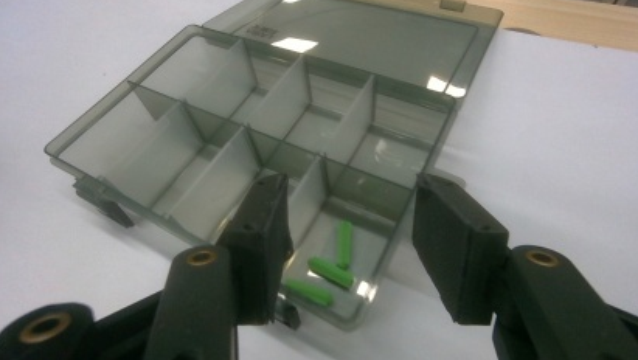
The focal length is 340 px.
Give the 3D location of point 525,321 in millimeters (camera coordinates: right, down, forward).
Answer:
(35, 24, 57)

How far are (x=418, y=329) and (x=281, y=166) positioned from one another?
0.11 meters

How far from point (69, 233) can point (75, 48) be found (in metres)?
0.20

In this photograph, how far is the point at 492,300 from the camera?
0.07m

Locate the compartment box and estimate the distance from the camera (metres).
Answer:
[250, 137], 0.191 metres

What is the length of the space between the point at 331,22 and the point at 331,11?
1.7 centimetres

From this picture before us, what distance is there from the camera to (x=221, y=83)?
0.23 meters

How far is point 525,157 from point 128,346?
0.721 ft

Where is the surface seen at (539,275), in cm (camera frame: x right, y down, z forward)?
(4.0, 1.7, 6.1)

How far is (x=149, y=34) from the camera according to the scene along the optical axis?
0.32 metres

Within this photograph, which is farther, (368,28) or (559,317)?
(368,28)

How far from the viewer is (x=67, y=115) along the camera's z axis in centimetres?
26.8

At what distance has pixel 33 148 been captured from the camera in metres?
0.25

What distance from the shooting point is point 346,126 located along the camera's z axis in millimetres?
186

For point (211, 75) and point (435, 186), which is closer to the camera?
point (435, 186)

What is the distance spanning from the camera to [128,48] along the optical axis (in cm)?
30.9

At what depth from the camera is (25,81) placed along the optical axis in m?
0.30

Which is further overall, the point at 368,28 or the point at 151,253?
the point at 368,28
